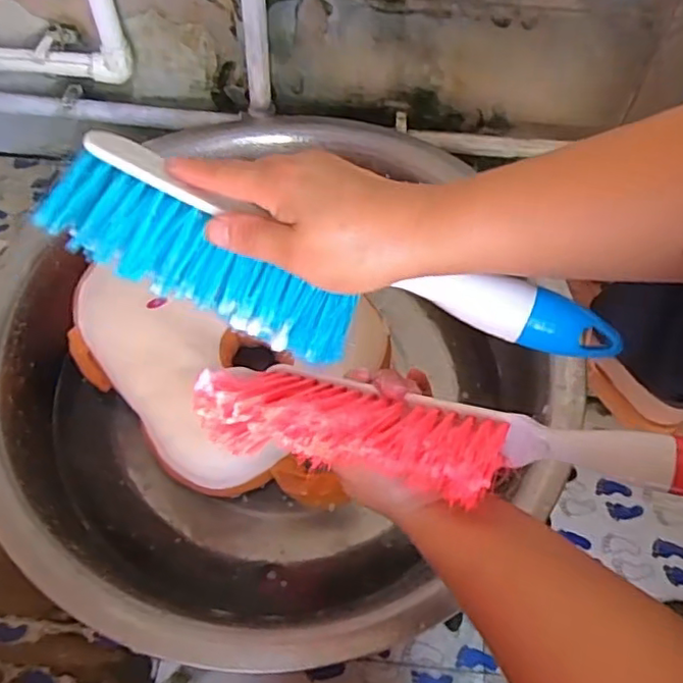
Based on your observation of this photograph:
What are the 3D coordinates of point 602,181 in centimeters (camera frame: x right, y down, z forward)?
(11.4, -6.9, 27.1)

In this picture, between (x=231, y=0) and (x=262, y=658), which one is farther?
(x=231, y=0)

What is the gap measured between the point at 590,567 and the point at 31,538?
420 millimetres

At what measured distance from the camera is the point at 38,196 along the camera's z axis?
35.53 inches

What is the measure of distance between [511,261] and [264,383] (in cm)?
17.6

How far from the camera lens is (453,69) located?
2.429 ft

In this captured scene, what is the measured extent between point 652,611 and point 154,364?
18.35 inches

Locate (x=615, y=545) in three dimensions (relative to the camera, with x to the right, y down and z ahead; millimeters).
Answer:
(284, 212, 647)

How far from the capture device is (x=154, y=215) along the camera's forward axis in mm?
339

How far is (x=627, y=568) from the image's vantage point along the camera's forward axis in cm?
63.3

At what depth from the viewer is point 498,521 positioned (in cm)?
33.1

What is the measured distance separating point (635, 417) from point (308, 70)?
56.0cm

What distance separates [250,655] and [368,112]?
62.7 cm

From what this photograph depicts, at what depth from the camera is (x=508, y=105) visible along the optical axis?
30.30 inches

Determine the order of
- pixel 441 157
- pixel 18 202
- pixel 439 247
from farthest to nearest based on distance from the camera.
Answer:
pixel 18 202 > pixel 441 157 > pixel 439 247

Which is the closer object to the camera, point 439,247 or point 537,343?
point 439,247

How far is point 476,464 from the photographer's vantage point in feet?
1.059

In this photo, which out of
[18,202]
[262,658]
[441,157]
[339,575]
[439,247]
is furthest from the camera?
[18,202]

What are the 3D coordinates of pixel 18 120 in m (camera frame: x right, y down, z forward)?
(-0.435, -0.297, 0.840)

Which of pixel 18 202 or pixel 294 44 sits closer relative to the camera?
pixel 294 44

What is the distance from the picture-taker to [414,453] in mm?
335

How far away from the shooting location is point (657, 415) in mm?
689

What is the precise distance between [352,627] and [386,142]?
50.9cm
